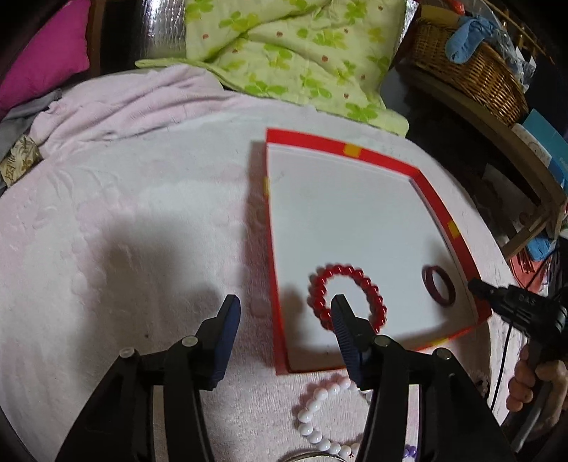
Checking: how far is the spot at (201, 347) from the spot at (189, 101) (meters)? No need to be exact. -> 0.40 m
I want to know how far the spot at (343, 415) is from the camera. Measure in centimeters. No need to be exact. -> 11 cm
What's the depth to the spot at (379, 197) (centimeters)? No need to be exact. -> 26 cm
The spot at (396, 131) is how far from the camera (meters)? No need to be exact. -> 0.52 m
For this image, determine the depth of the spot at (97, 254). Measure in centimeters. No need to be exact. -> 14 cm
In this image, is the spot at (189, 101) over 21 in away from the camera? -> no
